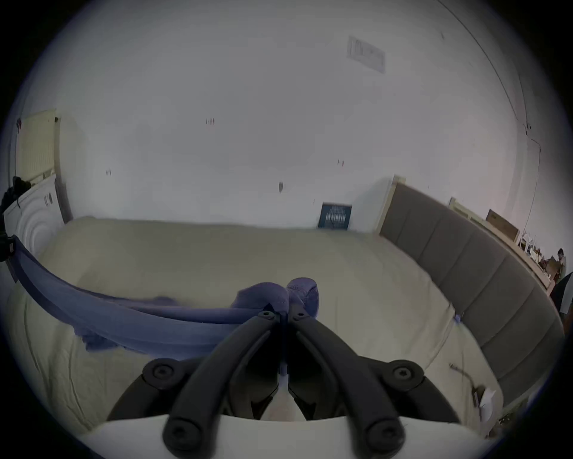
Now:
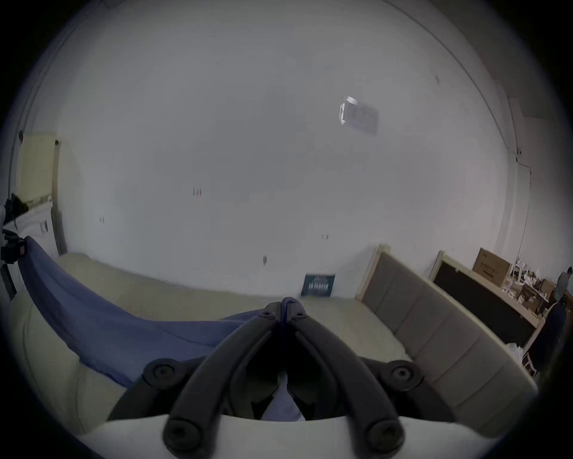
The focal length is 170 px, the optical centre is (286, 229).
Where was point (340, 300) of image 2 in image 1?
[357, 233]
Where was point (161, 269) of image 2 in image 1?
[171, 209]
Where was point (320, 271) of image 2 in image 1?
[336, 200]
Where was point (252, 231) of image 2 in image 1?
[267, 155]
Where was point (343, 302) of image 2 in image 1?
[361, 235]
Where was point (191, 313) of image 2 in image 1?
[203, 243]
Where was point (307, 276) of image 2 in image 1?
[324, 205]
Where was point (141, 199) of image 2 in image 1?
[150, 138]
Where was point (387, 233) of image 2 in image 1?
[401, 168]
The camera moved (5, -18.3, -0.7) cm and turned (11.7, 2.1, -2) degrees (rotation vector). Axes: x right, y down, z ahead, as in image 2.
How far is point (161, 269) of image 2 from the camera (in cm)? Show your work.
In image 1: (171, 209)
Lens distortion: too large to triangulate
Estimated depth ≈ 71.3 cm
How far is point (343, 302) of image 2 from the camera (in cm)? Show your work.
In image 1: (361, 235)
Lens distortion: too large to triangulate
Estimated depth ≈ 84.6 cm
